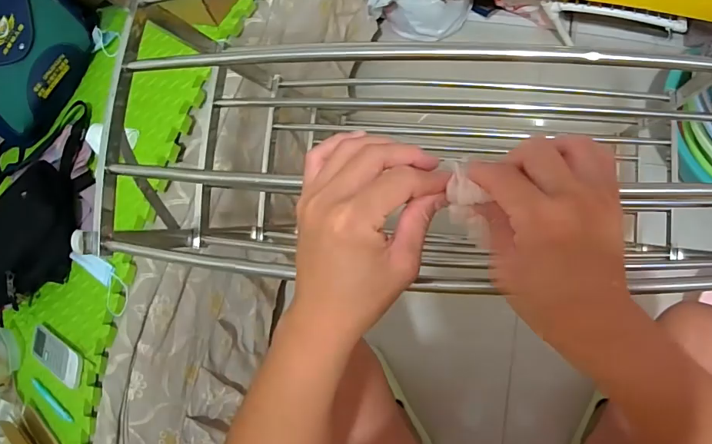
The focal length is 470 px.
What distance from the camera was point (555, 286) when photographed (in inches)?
8.45

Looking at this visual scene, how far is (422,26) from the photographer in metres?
1.185

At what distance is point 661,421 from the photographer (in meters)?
0.216

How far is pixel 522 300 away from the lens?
231mm

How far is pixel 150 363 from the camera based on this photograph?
0.634 meters

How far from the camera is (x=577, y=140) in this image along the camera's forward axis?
0.773 ft

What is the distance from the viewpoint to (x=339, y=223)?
0.241 metres

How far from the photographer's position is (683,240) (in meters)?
0.512

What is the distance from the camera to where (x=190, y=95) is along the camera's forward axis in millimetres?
716
